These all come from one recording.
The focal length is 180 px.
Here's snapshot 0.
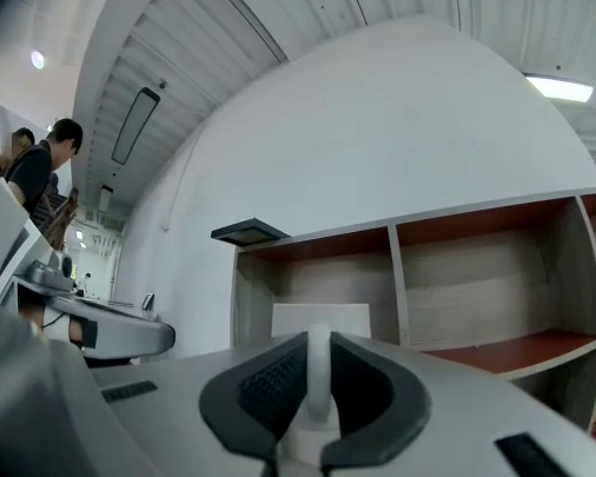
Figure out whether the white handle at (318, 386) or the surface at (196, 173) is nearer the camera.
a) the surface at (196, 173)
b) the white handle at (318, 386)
b)
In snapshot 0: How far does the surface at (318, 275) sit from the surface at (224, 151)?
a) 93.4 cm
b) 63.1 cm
a)
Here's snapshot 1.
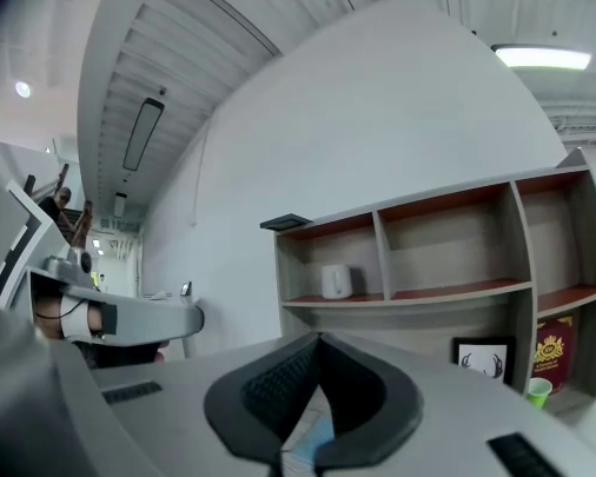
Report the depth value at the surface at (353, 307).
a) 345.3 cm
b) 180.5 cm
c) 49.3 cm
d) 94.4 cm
c)
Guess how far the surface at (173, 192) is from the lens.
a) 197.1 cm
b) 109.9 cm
a)
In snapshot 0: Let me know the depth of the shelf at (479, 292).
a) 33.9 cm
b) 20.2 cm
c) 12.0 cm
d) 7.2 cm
b)
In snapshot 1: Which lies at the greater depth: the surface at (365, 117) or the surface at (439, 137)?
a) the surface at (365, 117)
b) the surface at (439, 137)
a)
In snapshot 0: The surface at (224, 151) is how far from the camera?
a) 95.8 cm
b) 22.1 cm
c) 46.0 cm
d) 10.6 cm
a)
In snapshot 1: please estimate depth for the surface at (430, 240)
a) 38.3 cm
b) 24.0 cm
a)
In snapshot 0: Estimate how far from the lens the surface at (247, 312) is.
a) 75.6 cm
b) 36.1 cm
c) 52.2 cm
b)
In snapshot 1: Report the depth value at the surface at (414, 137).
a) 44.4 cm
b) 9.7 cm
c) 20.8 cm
a)
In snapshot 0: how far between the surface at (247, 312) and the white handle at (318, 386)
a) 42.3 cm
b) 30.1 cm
b)
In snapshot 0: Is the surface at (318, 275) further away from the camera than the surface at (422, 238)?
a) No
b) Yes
b)
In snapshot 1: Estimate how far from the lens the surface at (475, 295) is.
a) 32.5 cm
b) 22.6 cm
b)
